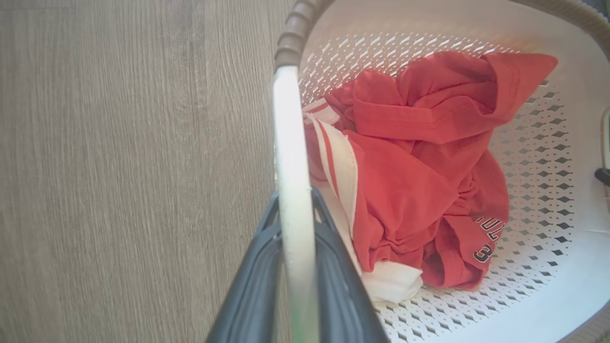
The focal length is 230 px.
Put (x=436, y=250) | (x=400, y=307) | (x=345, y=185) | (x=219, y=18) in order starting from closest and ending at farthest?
1. (x=345, y=185)
2. (x=400, y=307)
3. (x=436, y=250)
4. (x=219, y=18)

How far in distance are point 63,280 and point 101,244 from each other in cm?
4.6

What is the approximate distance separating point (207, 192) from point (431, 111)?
0.23m

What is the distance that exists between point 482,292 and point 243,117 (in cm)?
29.4

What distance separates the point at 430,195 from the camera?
20.7 cm

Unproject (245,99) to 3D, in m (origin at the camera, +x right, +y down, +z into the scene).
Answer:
(-0.063, -0.068, 0.252)

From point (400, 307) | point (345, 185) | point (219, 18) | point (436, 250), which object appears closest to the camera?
point (345, 185)

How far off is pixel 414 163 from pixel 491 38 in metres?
0.12

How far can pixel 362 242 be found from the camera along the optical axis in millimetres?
184

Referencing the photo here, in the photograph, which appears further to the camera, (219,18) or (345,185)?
(219,18)

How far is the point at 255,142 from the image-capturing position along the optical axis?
252 millimetres

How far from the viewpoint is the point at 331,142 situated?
159mm

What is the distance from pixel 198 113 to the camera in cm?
23.9

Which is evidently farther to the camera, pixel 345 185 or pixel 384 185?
pixel 384 185

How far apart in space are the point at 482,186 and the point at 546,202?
0.195 feet

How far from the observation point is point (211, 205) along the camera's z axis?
237 millimetres

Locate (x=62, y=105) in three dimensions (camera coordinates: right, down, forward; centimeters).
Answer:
(-22.7, -5.5, 21.0)

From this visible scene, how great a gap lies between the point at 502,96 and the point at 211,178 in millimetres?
271

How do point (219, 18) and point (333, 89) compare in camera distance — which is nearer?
point (333, 89)

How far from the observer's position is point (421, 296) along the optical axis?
0.701 ft

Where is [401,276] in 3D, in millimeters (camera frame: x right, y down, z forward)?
(86, 100, 202)

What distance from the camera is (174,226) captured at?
8.94 inches

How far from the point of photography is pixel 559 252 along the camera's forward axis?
0.696 feet
